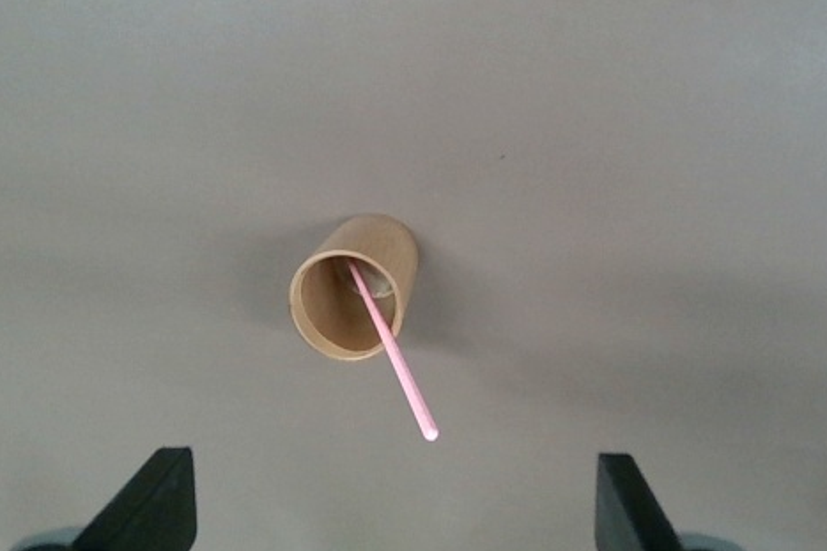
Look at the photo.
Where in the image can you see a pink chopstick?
(394, 355)

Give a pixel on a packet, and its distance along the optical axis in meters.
I don't see a packet.

